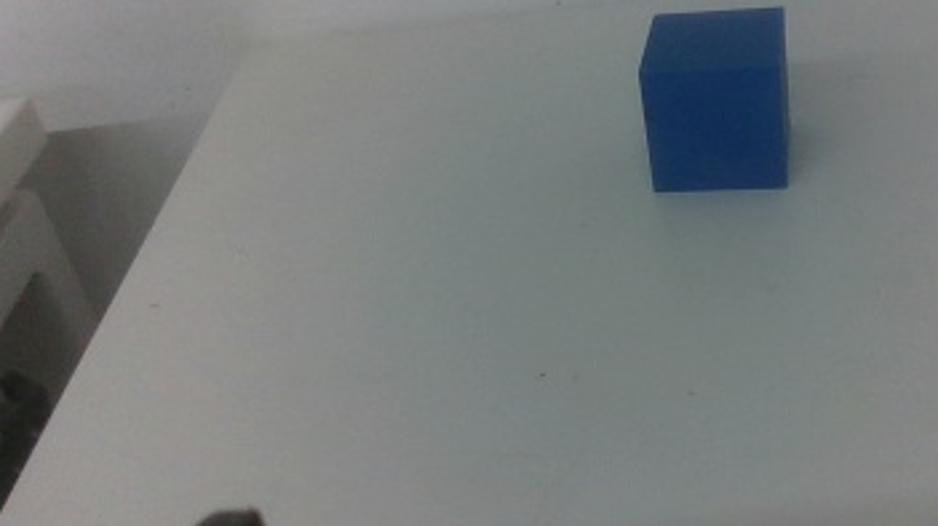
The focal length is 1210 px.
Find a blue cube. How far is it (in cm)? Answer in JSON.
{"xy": [717, 97], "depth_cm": 40.9}
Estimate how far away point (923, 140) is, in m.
0.450
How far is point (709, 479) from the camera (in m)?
0.320
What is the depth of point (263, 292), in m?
0.421
